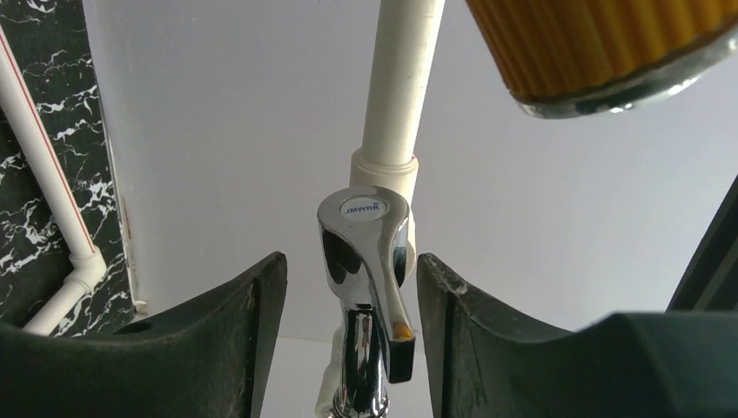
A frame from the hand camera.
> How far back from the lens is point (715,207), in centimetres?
60.1 cm
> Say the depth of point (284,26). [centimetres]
50.4 cm
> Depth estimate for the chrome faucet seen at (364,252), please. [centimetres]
10.3 cm
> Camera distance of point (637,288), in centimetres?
66.8 cm
